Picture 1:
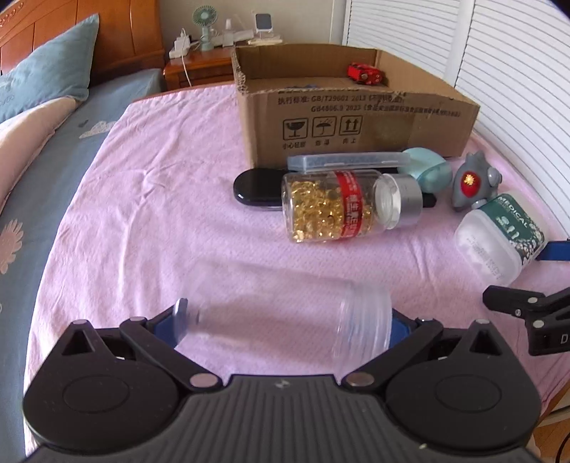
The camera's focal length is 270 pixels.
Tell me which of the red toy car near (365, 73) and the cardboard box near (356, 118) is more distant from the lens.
The red toy car.
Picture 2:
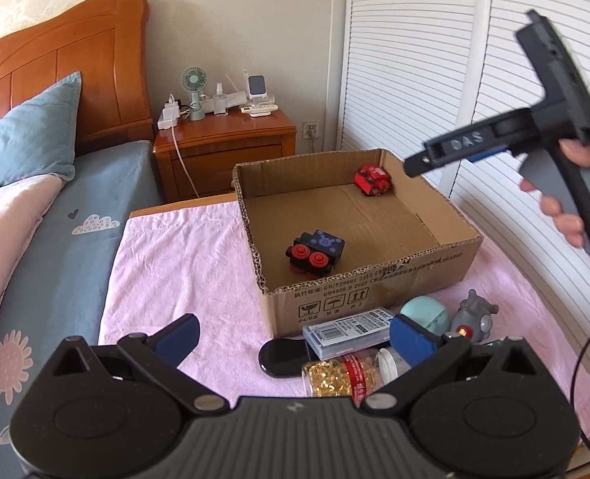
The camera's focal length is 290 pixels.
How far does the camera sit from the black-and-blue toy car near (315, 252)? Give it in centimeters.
31 cm.
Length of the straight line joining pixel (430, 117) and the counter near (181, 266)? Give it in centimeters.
79 cm.
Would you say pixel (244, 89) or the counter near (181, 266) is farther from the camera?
Pixel (244, 89).
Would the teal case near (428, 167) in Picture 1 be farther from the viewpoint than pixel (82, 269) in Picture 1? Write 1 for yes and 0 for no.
1
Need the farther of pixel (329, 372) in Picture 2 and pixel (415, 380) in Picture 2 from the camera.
Pixel (329, 372) in Picture 2.
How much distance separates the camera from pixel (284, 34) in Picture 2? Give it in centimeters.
105 cm.
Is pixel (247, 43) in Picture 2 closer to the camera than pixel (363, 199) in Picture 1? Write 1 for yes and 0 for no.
0
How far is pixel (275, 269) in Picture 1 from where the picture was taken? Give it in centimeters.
17 cm.
